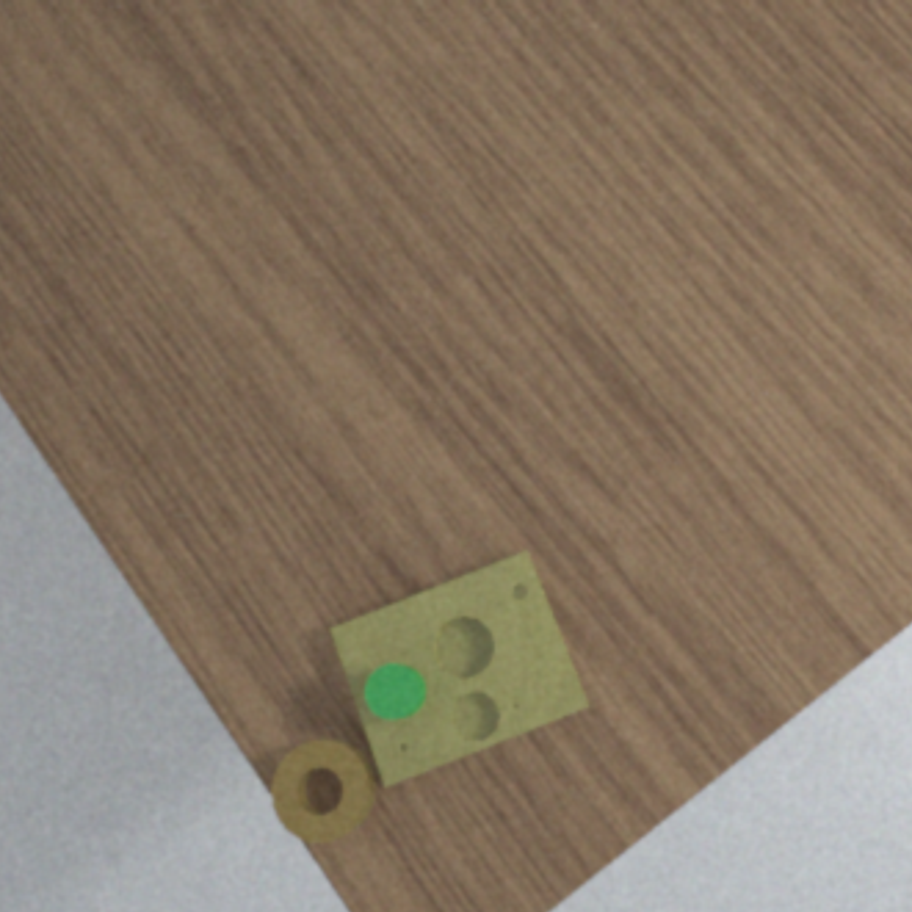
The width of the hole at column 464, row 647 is 4 centimetres.
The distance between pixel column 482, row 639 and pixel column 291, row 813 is 18 centimetres.
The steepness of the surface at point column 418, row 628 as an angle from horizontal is 1 deg.
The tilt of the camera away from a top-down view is 15 deg.
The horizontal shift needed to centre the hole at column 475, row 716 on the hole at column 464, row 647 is 5 centimetres.
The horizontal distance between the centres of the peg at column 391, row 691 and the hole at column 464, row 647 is 5 centimetres.
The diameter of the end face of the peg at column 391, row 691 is 4 centimetres.
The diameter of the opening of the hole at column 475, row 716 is 3 centimetres.
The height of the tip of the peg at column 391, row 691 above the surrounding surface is 3 centimetres.
